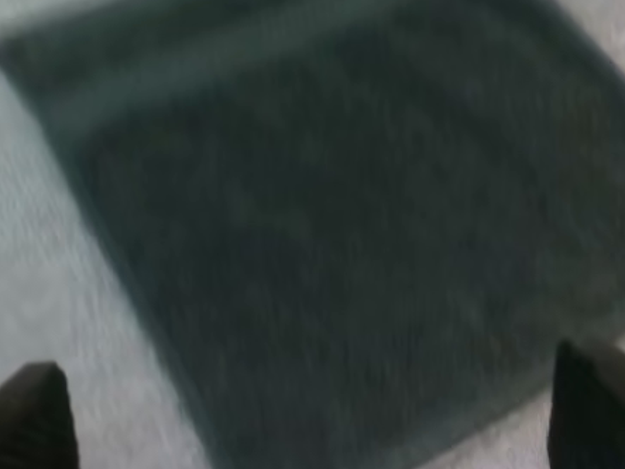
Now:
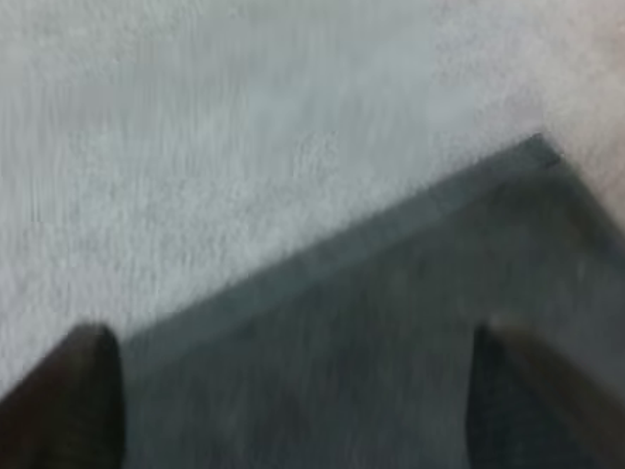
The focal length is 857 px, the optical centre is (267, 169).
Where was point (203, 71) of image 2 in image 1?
out of view
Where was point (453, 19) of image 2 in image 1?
out of view
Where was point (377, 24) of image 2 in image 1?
out of view
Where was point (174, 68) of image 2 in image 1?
out of view
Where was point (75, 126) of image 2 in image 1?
out of view
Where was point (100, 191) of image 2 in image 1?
out of view
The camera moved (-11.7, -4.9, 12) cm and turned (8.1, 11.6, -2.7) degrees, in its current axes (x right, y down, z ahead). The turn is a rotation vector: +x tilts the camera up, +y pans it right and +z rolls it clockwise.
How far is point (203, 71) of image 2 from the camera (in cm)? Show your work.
Match in image 1: out of view, so can't triangulate
Depth ≈ 34.9 cm
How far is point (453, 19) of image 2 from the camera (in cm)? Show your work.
Match in image 1: out of view, so can't triangulate
Depth ≈ 42.8 cm
